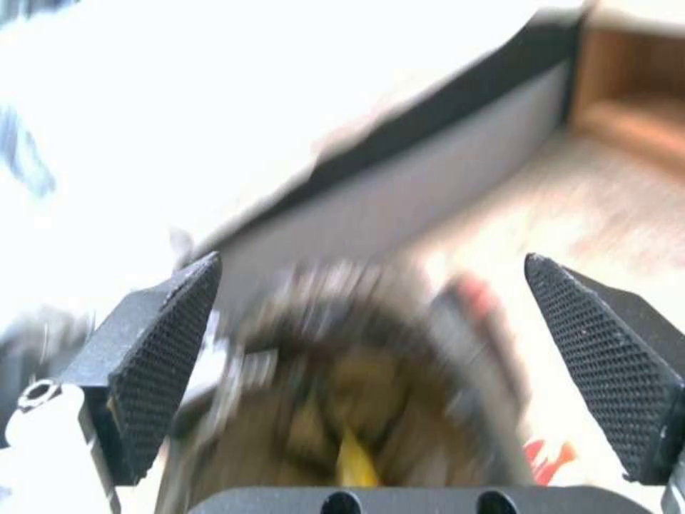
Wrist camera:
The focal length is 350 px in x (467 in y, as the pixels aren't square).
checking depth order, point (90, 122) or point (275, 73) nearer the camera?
point (90, 122)
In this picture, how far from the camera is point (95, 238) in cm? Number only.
50.9
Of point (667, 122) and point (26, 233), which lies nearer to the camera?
point (26, 233)
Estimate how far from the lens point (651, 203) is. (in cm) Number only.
85.5
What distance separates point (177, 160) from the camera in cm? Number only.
53.9
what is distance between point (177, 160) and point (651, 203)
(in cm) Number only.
106.4
